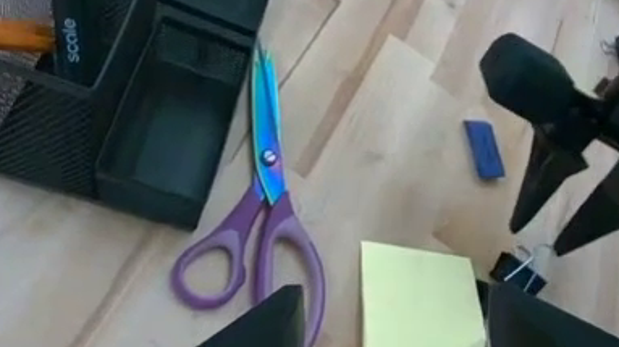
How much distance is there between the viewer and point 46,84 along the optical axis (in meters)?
0.210

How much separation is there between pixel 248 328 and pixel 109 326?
0.196 m

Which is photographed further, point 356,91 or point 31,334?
point 356,91

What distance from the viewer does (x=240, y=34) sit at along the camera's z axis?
1.046 feet

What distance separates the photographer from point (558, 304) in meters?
0.343

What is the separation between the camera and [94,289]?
0.258 meters

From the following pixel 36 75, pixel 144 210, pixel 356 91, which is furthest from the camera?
pixel 356 91

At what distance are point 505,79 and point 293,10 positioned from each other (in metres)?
0.180

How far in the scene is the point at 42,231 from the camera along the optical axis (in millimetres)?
263

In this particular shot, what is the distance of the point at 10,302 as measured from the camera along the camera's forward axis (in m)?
0.244

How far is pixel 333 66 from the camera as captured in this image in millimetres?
377

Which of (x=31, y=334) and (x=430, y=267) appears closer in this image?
(x=31, y=334)

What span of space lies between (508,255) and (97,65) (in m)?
0.267

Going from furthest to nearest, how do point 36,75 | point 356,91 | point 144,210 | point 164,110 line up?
point 356,91, point 164,110, point 144,210, point 36,75

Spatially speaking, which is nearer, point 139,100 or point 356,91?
point 139,100

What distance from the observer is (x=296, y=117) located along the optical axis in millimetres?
346

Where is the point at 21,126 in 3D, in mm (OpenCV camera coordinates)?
(-120, -19, 231)

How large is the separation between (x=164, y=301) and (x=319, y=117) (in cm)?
15.5

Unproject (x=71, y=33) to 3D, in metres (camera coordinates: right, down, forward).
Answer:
(-0.104, -0.061, 0.244)

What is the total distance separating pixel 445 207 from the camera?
351 mm

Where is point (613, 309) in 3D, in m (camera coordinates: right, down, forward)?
(0.222, 0.099, 0.358)

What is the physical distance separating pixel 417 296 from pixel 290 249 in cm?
8.2
